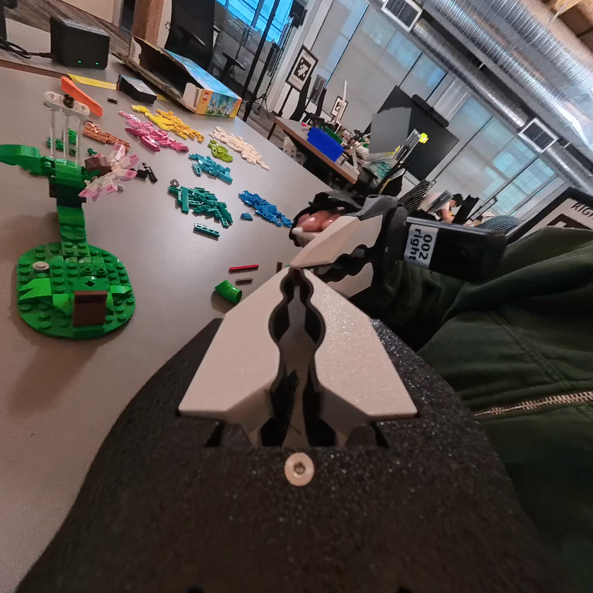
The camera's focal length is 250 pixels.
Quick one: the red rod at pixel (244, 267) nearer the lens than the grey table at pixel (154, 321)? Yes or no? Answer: No.
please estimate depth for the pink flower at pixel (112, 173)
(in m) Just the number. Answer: 0.218
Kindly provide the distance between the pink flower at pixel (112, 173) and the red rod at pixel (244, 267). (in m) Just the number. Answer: 0.152
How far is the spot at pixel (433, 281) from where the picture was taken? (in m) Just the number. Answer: 0.368
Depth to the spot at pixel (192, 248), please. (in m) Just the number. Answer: 0.291
